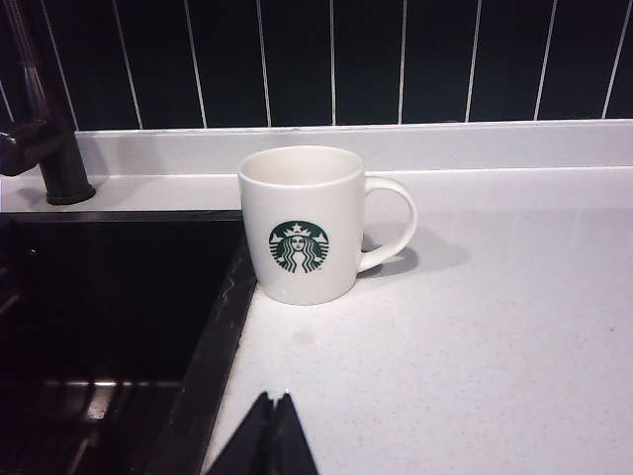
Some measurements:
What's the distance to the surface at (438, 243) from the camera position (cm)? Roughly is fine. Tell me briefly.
39 cm or so.
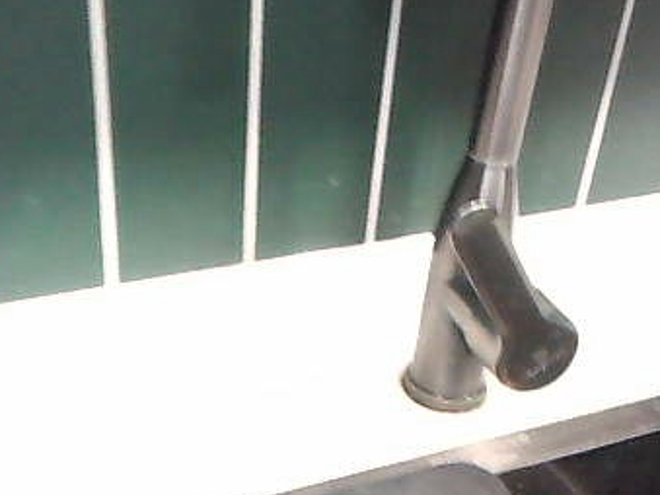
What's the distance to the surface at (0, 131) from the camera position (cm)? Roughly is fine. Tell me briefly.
39 cm or so.
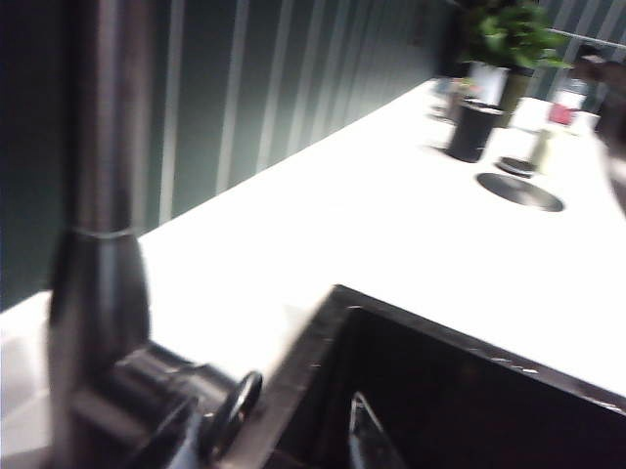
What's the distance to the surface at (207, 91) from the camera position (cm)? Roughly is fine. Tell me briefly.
33 cm or so.
